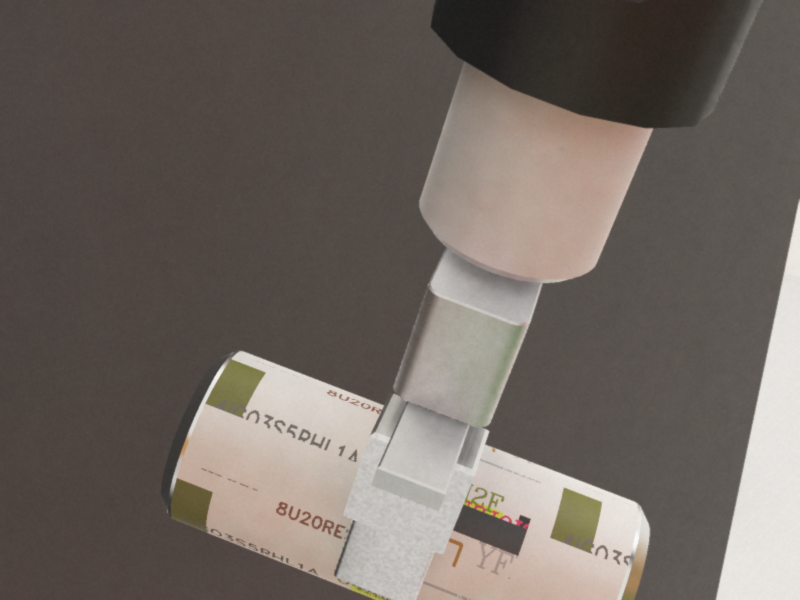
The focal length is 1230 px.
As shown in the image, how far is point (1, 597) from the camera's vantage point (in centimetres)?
42.2

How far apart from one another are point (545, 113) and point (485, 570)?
13.1cm

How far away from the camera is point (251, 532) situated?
0.346 meters

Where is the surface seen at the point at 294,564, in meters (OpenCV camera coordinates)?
(-0.030, 0.076, 0.352)

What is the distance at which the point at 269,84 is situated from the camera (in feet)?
1.482

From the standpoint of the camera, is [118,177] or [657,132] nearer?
[118,177]

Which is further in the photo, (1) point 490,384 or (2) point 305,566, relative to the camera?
(2) point 305,566

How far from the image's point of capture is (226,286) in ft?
1.530

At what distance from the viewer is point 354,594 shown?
24.09 inches

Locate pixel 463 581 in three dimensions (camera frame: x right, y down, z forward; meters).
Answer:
(0.017, 0.077, 0.335)

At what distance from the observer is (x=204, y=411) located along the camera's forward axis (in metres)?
0.342

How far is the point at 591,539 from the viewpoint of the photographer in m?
0.336

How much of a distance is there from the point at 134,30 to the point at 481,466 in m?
0.178

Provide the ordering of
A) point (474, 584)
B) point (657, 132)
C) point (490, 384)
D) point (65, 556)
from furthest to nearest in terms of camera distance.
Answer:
1. point (657, 132)
2. point (65, 556)
3. point (474, 584)
4. point (490, 384)

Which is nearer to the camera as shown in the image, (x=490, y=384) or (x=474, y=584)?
(x=490, y=384)

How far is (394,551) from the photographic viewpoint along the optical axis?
32.2 centimetres

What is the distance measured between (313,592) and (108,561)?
0.144 m

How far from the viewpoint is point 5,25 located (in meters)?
0.356

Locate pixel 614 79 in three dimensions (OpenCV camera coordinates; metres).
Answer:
(0.044, -0.046, 0.255)

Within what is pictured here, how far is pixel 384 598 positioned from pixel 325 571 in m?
0.018

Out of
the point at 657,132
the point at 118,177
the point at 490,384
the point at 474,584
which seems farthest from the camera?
the point at 657,132

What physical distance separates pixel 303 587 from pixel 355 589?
22.9 centimetres

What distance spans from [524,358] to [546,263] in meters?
0.395
